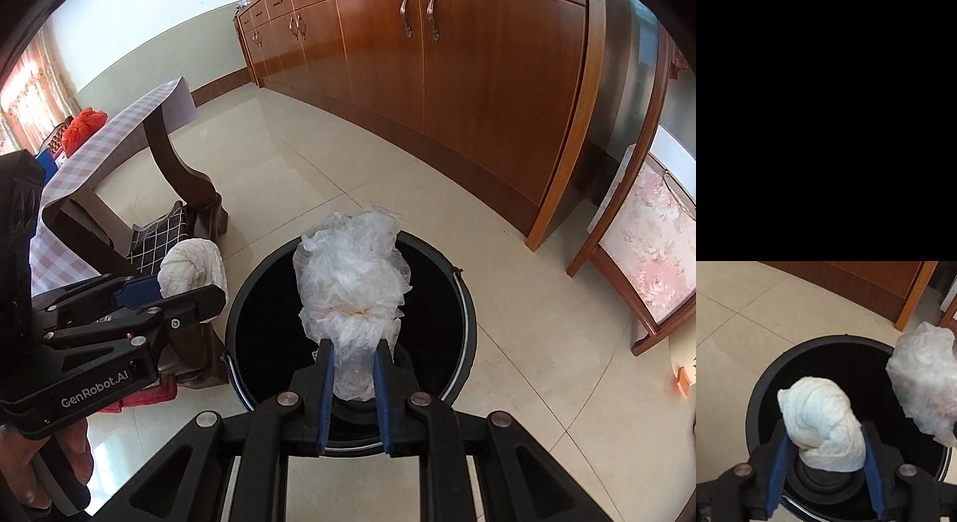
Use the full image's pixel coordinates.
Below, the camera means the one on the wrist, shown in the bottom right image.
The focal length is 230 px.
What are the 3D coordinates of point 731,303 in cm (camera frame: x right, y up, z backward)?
(-30.2, 27.3, -64.1)

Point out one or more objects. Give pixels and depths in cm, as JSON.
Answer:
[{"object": "crumpled white paper wad", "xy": [823, 425], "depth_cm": 9.4}]

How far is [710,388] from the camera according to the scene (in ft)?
1.61

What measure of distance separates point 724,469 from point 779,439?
38.4 centimetres

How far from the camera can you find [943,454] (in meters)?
0.24

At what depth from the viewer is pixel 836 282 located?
695mm

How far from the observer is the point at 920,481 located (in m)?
0.07

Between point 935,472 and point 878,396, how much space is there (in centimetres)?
17.6

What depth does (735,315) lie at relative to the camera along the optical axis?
24.35 inches

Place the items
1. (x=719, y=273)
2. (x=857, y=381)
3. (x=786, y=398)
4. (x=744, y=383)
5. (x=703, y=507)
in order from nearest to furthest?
(x=703, y=507) < (x=786, y=398) < (x=857, y=381) < (x=744, y=383) < (x=719, y=273)

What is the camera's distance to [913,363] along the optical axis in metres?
0.15

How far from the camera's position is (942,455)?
23.7 cm

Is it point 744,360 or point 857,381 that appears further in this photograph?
point 744,360

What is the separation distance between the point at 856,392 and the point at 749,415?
0.21m

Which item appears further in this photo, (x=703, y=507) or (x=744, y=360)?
(x=744, y=360)

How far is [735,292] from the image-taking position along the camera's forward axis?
2.201ft

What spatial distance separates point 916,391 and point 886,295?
1.926 feet

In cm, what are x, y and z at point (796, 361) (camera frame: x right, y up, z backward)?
(-3.7, 3.7, -28.2)
